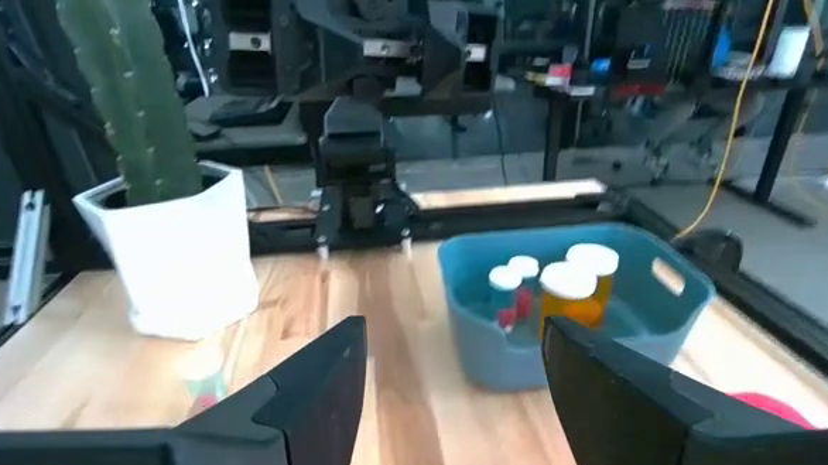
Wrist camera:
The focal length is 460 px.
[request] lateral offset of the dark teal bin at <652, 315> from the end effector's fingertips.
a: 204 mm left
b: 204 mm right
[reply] b
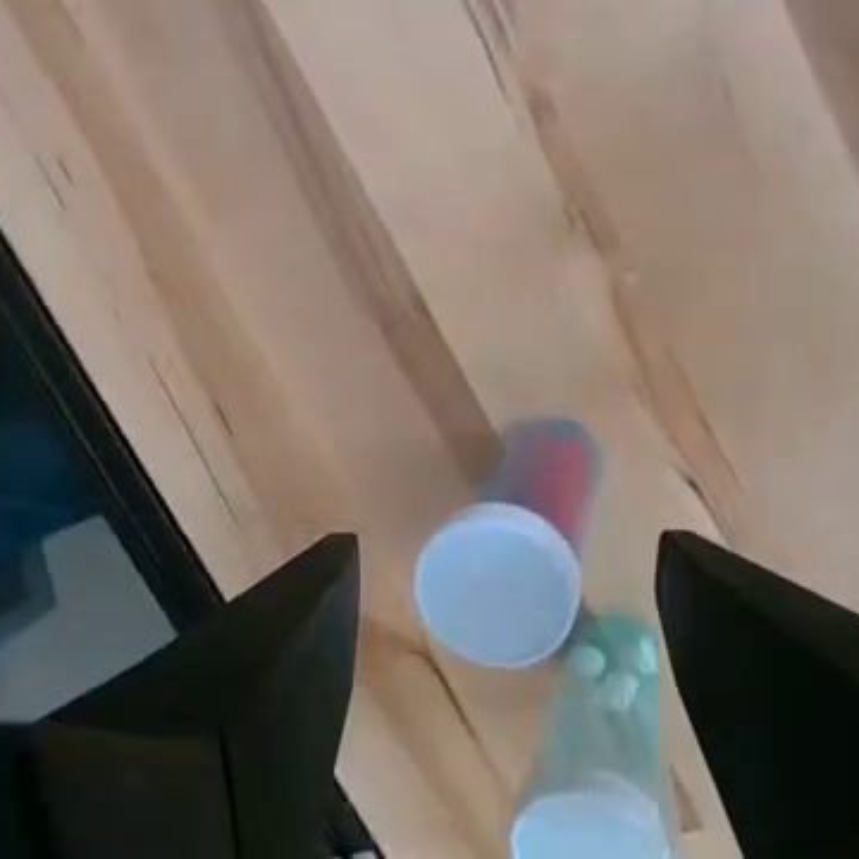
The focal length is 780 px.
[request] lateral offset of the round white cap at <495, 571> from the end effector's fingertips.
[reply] 3 mm left
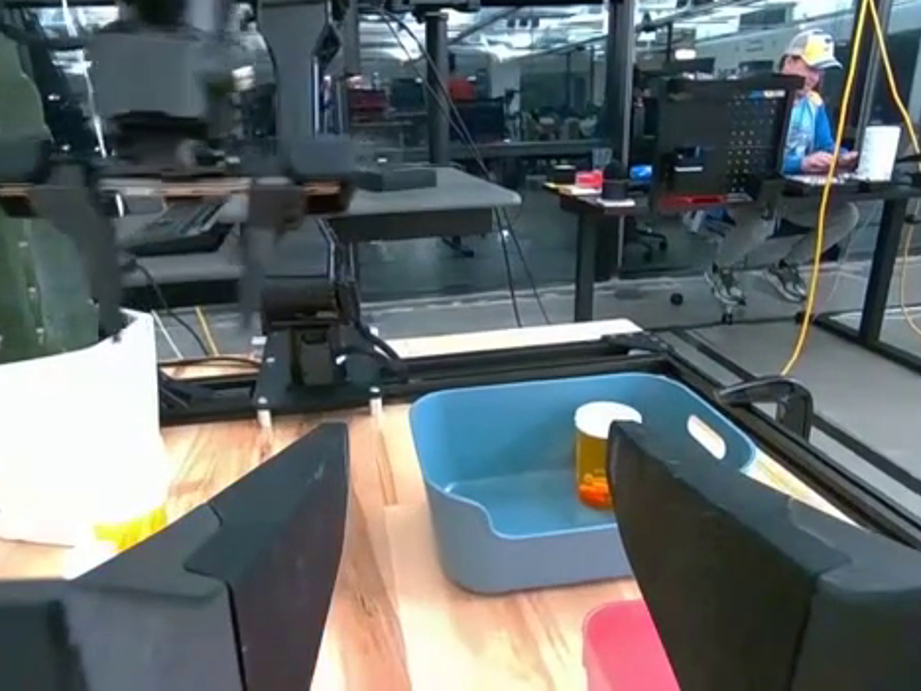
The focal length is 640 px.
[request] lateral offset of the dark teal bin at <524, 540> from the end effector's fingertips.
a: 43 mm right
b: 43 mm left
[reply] a
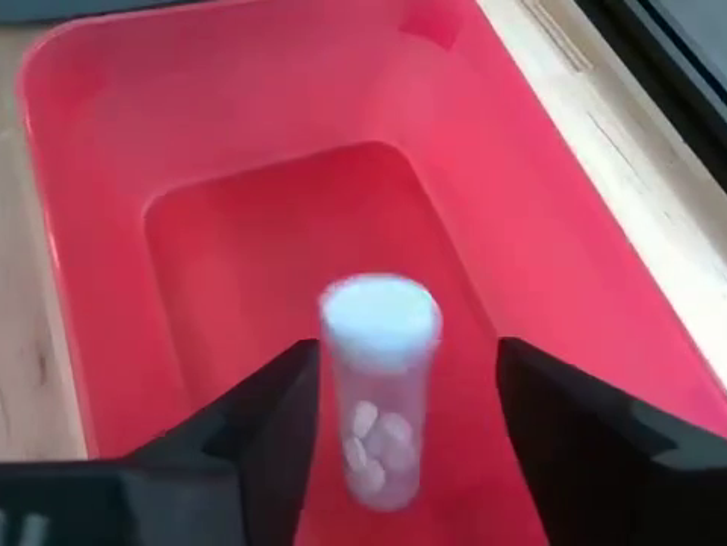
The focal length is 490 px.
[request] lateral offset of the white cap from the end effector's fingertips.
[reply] 8 mm left
